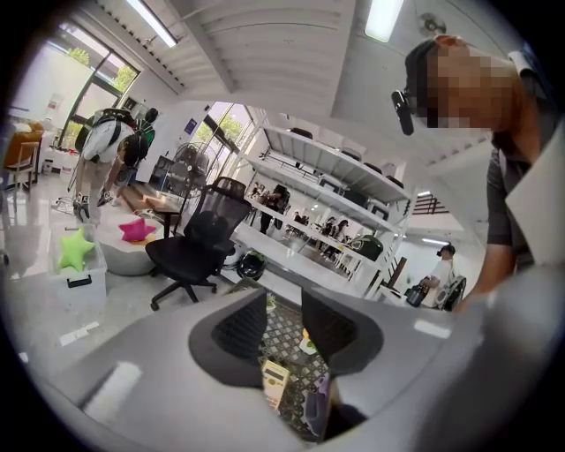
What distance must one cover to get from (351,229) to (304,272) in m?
4.000

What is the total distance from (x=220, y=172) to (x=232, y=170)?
207.32 inches

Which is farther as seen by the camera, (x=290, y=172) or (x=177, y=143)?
(x=177, y=143)

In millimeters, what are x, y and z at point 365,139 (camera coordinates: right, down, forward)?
(1267, -1333, 1664)

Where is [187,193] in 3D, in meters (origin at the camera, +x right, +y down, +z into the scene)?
(-1.371, -0.435, 1.612)

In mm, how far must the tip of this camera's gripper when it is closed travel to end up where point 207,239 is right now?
1251

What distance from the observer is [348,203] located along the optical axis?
119.5cm

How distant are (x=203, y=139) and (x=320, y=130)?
495.7cm

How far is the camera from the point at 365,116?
1.423 metres

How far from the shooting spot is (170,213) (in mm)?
864

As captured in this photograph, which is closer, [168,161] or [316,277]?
[316,277]

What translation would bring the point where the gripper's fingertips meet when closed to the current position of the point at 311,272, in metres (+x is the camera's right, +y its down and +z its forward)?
(0.286, 0.475, 1.287)

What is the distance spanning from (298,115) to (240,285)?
2440 mm

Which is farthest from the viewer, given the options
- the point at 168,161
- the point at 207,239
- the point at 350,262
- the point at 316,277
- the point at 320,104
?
the point at 350,262

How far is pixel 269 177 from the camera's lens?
6.015 ft

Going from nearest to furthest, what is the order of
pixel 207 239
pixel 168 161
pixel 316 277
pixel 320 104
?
pixel 207 239, pixel 316 277, pixel 320 104, pixel 168 161

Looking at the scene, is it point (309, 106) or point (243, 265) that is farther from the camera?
point (309, 106)

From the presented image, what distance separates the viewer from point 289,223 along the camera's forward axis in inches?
50.97

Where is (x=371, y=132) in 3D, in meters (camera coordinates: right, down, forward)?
(1.348, -1.428, 1.600)

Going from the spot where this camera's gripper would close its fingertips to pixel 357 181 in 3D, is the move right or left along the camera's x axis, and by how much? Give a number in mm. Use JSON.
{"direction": "right", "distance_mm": 932}

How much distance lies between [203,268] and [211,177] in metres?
5.562

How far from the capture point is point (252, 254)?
1592mm

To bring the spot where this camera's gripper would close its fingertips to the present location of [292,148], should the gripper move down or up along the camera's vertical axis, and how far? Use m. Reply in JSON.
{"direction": "up", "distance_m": 1.024}

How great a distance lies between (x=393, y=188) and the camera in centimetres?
116.7

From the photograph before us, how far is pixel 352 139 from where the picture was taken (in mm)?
1729

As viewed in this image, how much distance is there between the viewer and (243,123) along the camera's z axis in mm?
5365

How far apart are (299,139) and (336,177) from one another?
0.811 m
